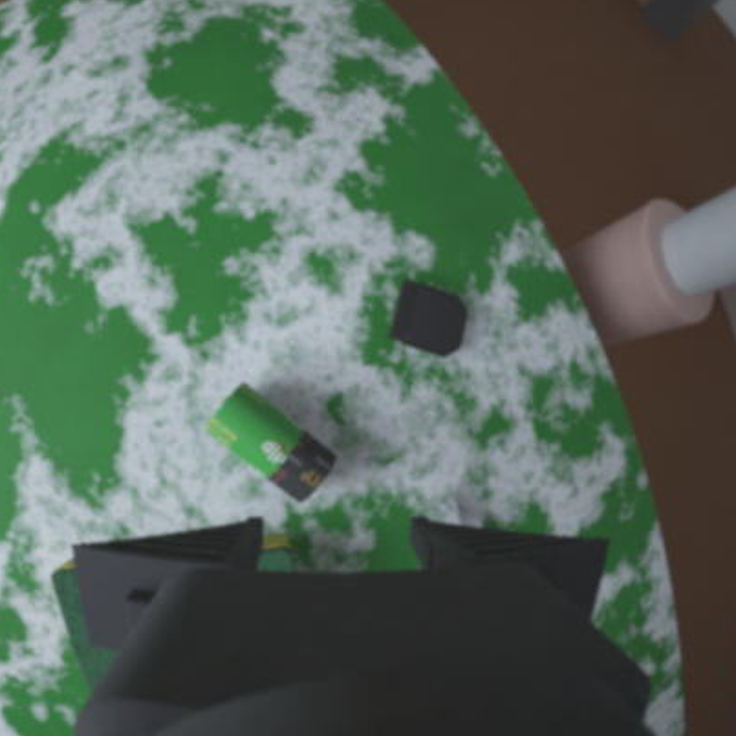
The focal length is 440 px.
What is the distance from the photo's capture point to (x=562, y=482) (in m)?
0.23

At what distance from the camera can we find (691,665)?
3.780 feet

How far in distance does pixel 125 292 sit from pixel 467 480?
0.19 m

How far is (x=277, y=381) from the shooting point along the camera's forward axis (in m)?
0.19

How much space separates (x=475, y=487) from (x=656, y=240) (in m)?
0.20

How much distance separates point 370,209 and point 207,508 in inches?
6.44

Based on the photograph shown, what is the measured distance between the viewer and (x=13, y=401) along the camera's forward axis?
16.1 centimetres

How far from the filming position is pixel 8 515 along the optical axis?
0.504ft

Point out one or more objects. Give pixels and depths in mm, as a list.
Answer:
- battery (271, 443): 166 mm
- plug (429, 319): 206 mm

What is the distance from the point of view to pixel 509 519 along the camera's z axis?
0.711 ft

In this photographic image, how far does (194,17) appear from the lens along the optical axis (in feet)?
0.66

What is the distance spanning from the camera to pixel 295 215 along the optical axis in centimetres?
20.4

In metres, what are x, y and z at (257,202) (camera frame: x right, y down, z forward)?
(-0.053, -0.081, 0.200)

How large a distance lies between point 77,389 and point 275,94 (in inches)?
7.36

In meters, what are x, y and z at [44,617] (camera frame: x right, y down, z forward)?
(-0.153, 0.128, 0.152)
